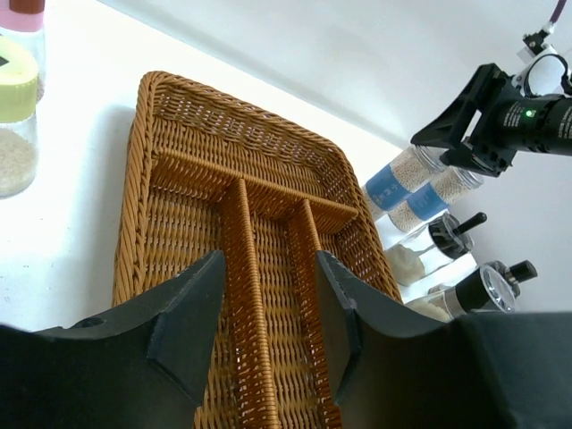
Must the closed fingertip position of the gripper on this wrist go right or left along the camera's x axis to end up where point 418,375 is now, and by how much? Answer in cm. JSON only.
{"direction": "right", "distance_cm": 2.3}

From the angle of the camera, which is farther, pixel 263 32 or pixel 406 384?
pixel 263 32

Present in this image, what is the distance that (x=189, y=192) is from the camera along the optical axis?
356mm

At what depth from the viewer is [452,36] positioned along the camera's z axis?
25.28 inches

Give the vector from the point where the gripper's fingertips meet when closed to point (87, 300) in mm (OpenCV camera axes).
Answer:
(-142, 45, 113)

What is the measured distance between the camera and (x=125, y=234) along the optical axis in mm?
245

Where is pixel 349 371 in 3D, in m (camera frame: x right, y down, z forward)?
(0.016, 0.034, 0.078)

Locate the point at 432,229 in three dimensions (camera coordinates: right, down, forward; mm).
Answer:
(208, 13, 474)

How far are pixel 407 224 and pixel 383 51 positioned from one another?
328mm

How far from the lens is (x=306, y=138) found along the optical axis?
484mm

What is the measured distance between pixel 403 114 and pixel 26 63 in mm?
737

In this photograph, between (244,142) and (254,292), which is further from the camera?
(244,142)

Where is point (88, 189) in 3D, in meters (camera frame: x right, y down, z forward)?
(-0.174, -0.028, 0.315)

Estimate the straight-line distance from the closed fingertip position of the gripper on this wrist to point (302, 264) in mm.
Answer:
232

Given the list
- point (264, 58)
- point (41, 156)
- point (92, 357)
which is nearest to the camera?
point (92, 357)

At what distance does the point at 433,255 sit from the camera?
1.561ft

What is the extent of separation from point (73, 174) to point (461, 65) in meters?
0.730

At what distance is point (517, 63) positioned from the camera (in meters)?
0.720

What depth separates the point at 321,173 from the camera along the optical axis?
519 millimetres

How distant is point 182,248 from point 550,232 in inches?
28.27

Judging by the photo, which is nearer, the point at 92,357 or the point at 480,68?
the point at 92,357

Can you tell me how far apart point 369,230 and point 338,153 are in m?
0.128

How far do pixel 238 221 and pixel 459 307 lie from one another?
10.88 inches

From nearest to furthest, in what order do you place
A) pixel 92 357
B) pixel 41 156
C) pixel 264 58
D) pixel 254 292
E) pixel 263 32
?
pixel 92 357 → pixel 254 292 → pixel 41 156 → pixel 263 32 → pixel 264 58

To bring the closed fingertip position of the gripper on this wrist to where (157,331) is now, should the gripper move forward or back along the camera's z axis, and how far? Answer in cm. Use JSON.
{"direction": "back", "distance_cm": 7.4}

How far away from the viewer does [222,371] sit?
11.16 inches

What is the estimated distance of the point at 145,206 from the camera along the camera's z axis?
26.8 cm
